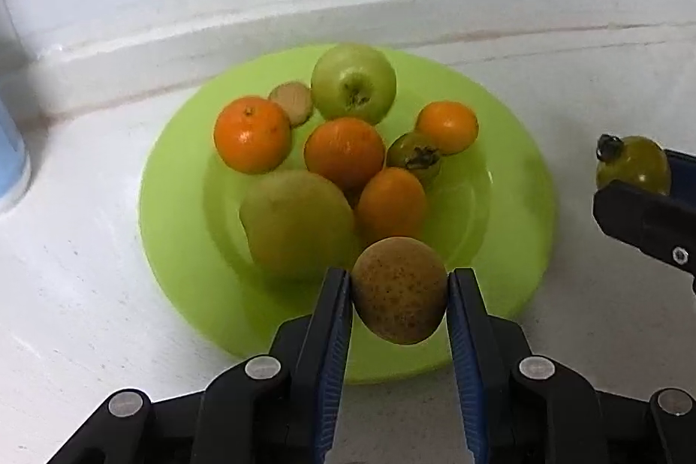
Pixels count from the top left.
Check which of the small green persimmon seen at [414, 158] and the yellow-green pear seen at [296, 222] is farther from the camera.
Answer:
The small green persimmon
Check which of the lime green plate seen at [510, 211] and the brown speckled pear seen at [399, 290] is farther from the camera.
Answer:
The lime green plate
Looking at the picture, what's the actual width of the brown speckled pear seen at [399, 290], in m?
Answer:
0.024 metres
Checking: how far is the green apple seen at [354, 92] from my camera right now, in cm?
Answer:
25.6 centimetres
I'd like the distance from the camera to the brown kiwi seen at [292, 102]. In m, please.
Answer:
0.261 metres
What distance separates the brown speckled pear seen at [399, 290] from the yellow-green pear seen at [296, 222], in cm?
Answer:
8.5 centimetres
